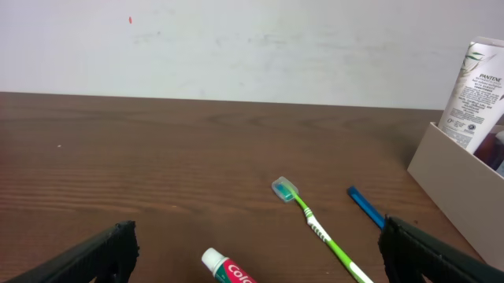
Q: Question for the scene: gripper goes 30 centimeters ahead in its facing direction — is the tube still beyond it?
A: No
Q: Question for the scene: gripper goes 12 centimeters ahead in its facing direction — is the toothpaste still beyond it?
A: No
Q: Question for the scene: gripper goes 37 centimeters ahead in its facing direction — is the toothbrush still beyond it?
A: No
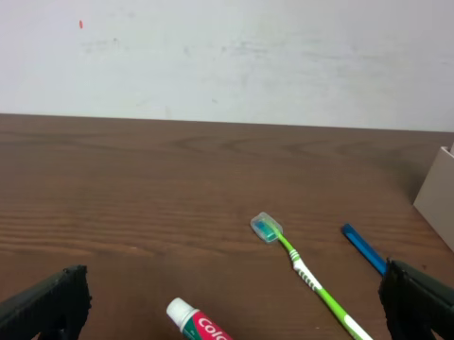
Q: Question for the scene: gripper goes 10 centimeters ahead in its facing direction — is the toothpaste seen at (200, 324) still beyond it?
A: No
